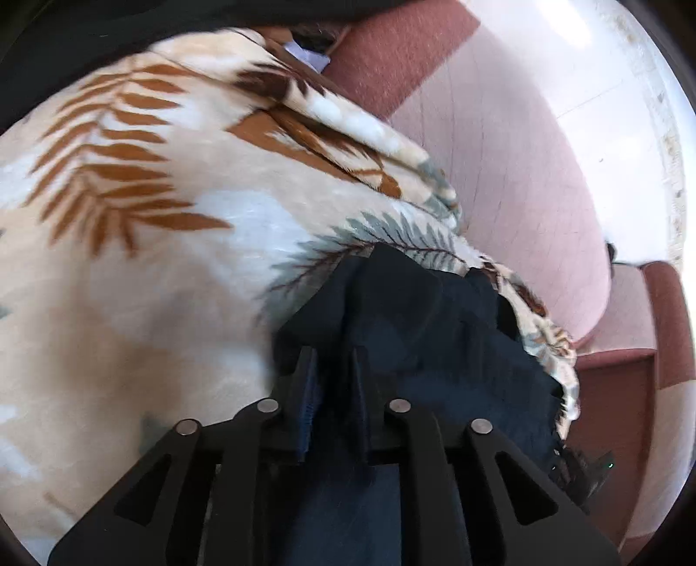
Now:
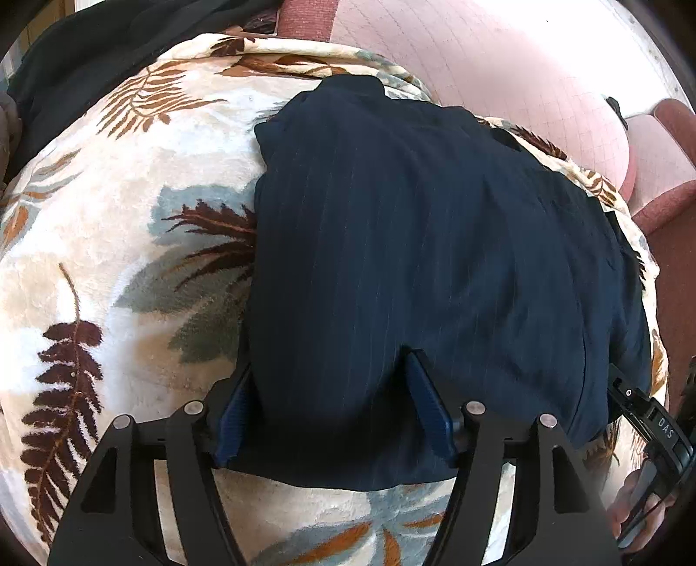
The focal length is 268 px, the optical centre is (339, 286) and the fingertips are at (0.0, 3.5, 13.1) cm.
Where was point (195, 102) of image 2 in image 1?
[181, 213]
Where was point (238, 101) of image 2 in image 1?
[247, 230]
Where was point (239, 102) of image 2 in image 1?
[249, 232]
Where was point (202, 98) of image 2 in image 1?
[193, 201]
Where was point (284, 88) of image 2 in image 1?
[315, 200]
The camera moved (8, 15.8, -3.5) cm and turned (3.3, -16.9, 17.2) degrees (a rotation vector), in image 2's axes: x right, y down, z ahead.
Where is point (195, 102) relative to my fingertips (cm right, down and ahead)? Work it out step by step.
In image 1: (181, 213)
Lens distortion: too large to triangulate
Depth ≈ 17.5 cm
Right of the camera ≈ -13.2 cm
Down from the camera ≈ -16.8 cm
Offset = (right, down, depth) − fingertips = (-13.2, -16.8, 17.5) − (0.0, 3.5, 13.1) = (-13.2, -20.3, 4.4) cm
If I closed now, would that point be between the fingertips? no
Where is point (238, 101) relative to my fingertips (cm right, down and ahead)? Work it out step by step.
In image 1: (247, 230)
Lens distortion: too large to triangulate
Depth ≈ 18.9 cm
Right of the camera ≈ -9.2 cm
Down from the camera ≈ -16.9 cm
Offset = (right, down, depth) − fingertips = (-9.2, -16.9, 18.9) − (0.0, 3.5, 13.1) = (-9.2, -20.4, 5.8) cm
If I closed now, would that point be between the fingertips? no
